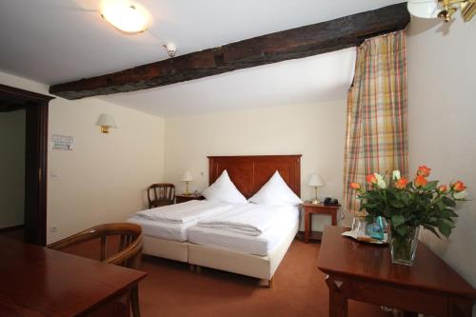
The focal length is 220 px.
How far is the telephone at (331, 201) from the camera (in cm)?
367.2
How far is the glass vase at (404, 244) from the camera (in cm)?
112.2
